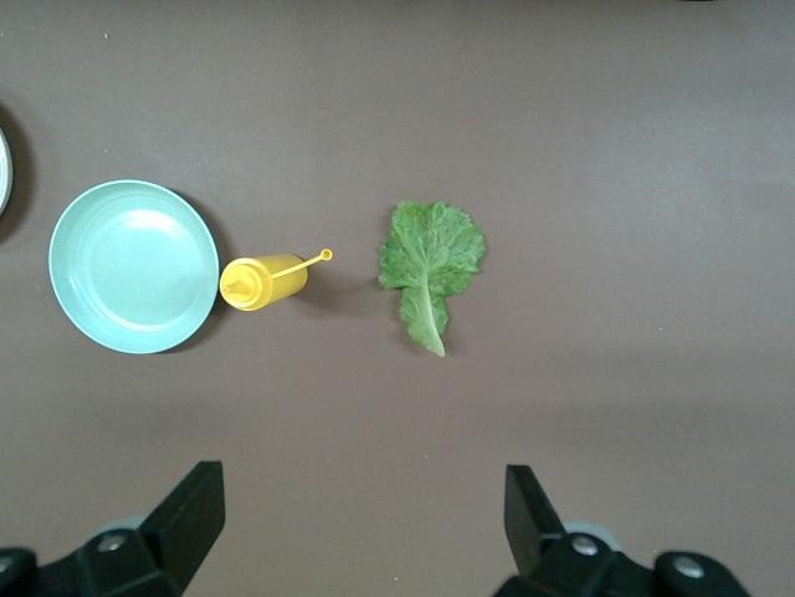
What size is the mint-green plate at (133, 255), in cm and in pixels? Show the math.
Real span ≈ 19.8 cm
Edge pixels: (134, 180), (134, 352)
Apparent span = 352 − 180 = 172 px
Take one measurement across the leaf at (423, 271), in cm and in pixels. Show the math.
Real span ≈ 13.8 cm
Edge pixels: (403, 320), (450, 206)
Apparent span = √((450 − 403)² + (320 − 206)²) = 123 px
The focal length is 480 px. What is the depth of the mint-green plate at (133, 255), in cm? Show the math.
Distance = focal length × real span ÷ apparent span = 480 × 19.8 ÷ 172 = 55.3 cm
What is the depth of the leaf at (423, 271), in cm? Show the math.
Distance = focal length × real span ÷ apparent span = 480 × 13.8 ÷ 123 = 53.9 cm
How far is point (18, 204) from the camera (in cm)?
56.6
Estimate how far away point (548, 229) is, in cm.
54.8
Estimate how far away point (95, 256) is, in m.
0.56
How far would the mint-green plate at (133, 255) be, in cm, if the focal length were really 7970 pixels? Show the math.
Distance = focal length × real span ÷ apparent span = 7970 × 19.8 ÷ 172 = 917.5 cm
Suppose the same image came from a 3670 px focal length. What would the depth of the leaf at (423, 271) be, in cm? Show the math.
Distance = focal length × real span ÷ apparent span = 3670 × 13.8 ÷ 123 = 411.8 cm
